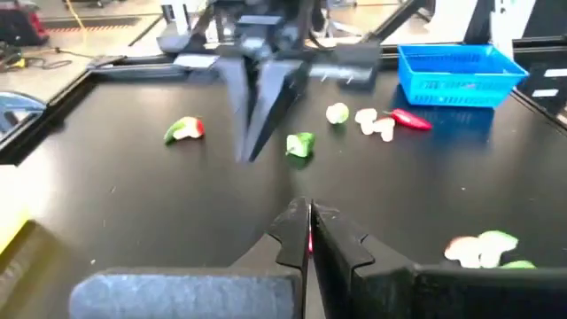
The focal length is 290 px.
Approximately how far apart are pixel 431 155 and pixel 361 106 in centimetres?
13.0

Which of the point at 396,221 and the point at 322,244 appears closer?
the point at 322,244

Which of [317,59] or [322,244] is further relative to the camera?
[317,59]

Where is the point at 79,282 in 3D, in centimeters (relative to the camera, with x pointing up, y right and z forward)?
(-9.8, -16.8, 23.2)

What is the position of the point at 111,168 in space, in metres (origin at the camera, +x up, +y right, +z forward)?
(-0.008, -0.209, 0.341)

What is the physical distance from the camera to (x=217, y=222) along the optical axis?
0.274 meters

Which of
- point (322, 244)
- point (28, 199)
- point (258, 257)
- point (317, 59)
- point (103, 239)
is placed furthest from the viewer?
point (28, 199)

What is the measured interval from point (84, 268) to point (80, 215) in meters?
0.069

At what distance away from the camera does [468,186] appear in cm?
30.0

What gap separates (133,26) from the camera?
11.685ft

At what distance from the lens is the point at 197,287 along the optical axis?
34 millimetres

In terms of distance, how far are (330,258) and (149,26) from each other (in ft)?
13.650

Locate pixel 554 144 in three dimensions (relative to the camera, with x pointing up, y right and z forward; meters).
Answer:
(0.021, 0.330, 0.348)

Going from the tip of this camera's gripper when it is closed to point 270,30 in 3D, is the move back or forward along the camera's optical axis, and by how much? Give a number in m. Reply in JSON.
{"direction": "forward", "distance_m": 0.110}

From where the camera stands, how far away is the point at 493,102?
15.97 inches

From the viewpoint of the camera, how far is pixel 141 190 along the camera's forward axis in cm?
31.2

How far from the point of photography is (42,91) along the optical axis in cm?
237.0

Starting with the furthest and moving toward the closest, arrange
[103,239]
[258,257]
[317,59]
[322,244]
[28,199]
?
1. [28,199]
2. [103,239]
3. [317,59]
4. [322,244]
5. [258,257]

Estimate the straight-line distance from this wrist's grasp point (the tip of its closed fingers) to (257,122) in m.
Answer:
0.130

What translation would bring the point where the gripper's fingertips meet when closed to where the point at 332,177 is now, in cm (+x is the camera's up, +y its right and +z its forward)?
(0.2, 4.2, 20.7)

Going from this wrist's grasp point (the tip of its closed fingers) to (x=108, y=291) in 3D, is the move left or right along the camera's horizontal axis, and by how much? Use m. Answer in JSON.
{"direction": "left", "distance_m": 0.032}

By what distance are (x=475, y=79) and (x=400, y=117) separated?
11.5cm

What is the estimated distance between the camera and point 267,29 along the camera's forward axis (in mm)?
219

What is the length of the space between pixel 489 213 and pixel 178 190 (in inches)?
12.35

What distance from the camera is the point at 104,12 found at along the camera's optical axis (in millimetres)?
4069

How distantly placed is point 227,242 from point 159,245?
61 millimetres

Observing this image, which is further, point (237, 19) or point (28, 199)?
point (28, 199)
